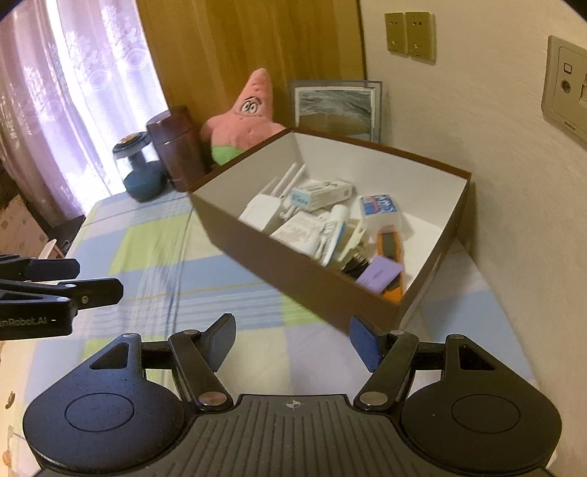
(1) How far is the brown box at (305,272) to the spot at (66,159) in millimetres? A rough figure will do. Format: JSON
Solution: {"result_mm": 1881}
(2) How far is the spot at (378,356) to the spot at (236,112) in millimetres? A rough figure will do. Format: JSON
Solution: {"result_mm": 588}
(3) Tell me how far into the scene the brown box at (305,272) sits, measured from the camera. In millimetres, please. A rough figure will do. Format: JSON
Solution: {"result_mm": 274}
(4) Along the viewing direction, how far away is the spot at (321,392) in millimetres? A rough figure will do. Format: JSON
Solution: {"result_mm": 273}
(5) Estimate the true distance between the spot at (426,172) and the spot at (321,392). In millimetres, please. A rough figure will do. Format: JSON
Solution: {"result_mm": 322}
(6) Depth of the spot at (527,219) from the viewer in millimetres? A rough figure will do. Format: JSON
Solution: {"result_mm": 223}
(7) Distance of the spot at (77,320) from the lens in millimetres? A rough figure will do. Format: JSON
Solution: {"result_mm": 395}
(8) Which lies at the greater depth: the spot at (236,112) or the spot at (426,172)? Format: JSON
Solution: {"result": "spot at (236,112)"}
